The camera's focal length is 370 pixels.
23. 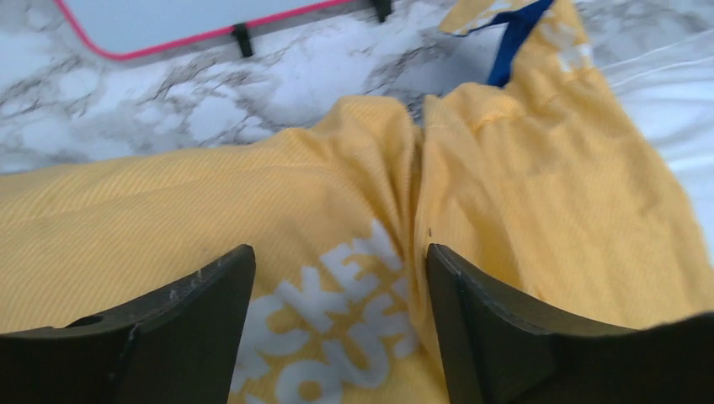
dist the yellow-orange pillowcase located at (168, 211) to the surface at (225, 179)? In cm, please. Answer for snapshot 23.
about 2.9 centimeters
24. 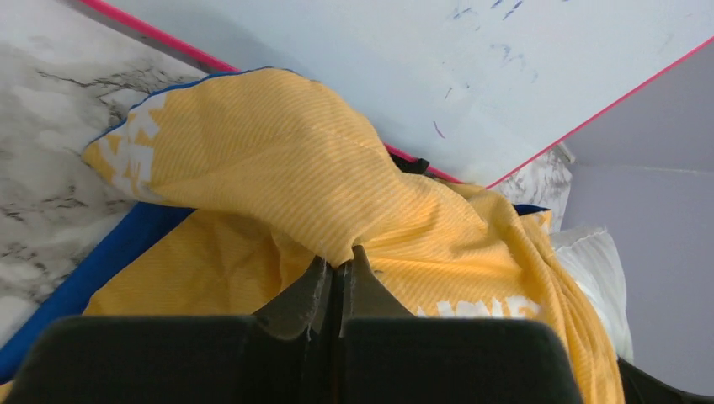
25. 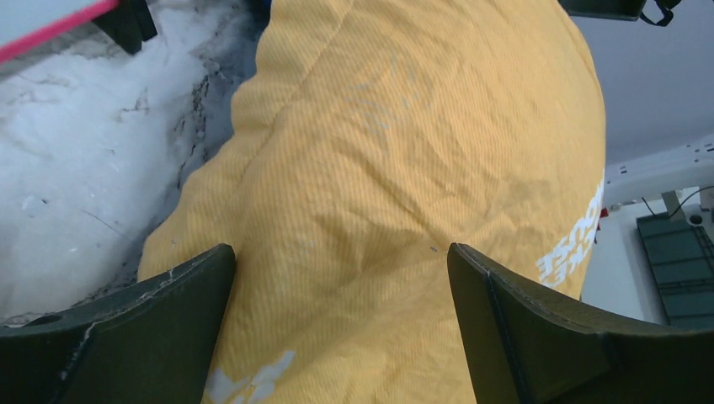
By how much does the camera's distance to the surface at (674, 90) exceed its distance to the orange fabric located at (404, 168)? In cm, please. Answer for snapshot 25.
about 59.0 centimeters
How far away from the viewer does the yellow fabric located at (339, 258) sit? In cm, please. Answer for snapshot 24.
about 11.8 centimeters
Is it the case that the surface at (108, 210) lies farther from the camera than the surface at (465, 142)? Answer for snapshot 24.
no
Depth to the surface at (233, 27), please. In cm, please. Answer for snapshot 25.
about 31.1 centimeters
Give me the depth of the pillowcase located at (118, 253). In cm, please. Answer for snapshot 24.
about 20.4 centimeters
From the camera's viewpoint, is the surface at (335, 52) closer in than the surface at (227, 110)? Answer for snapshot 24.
no
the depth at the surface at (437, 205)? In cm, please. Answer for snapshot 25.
about 16.7 centimeters
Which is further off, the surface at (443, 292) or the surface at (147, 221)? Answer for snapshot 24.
the surface at (147, 221)
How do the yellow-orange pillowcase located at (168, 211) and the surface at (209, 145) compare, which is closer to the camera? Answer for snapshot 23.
the yellow-orange pillowcase located at (168, 211)
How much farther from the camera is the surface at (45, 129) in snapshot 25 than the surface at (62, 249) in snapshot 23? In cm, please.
3.5 centimeters
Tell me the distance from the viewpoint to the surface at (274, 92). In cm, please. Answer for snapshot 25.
about 17.1 centimeters
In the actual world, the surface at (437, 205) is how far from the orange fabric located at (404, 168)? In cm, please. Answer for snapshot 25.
about 2.5 centimeters
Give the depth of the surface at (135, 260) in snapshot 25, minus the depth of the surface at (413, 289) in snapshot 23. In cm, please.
4.3 centimeters
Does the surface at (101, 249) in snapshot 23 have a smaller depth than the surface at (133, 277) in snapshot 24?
yes
